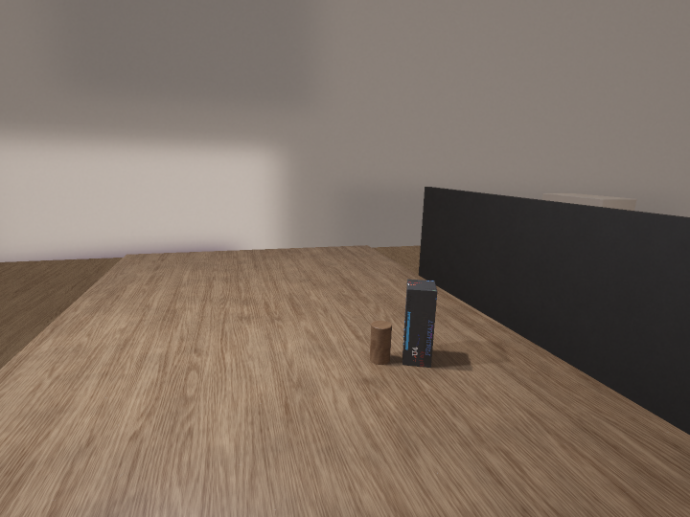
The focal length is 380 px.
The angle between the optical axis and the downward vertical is 76°.
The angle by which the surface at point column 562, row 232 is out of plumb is 0°.
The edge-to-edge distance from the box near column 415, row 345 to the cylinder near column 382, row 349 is 1.9 centimeters.
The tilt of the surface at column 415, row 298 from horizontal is 90°.
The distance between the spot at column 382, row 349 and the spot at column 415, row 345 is 4.9 centimeters.
